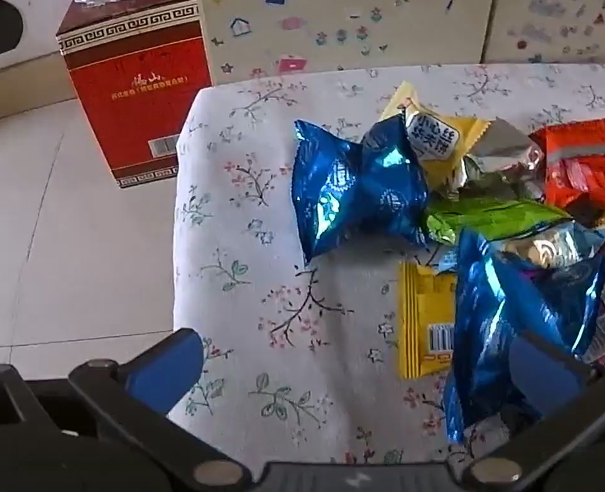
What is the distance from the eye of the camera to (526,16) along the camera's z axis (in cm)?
38.0

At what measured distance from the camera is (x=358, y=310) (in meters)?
0.265

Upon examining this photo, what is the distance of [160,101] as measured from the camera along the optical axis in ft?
2.039

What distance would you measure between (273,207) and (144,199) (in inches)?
18.51

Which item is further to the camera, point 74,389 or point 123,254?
point 123,254

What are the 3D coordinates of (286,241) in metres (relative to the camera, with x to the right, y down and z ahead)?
(-0.010, -0.003, 0.297)

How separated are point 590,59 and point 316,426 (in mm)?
474

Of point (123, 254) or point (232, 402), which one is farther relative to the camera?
point (123, 254)

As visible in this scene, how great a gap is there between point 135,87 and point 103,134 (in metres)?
0.098

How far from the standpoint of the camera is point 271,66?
411 millimetres

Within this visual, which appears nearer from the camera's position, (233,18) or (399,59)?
(233,18)

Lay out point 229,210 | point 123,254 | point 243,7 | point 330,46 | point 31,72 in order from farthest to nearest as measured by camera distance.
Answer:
point 31,72
point 123,254
point 330,46
point 243,7
point 229,210

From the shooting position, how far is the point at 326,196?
0.264 meters

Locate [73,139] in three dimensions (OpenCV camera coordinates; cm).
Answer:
(-45.0, -19.8, 82.9)

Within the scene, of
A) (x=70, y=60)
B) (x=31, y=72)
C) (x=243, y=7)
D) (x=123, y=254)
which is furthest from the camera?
(x=31, y=72)

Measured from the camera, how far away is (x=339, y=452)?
0.218m

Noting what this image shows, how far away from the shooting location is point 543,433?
0.065m

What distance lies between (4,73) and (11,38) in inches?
3.42

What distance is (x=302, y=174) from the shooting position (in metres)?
0.281

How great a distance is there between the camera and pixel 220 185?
33.7 cm

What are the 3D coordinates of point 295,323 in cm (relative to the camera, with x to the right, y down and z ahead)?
(-0.4, 4.3, 26.3)

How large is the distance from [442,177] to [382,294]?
8.3cm

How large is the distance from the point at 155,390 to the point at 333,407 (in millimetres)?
144
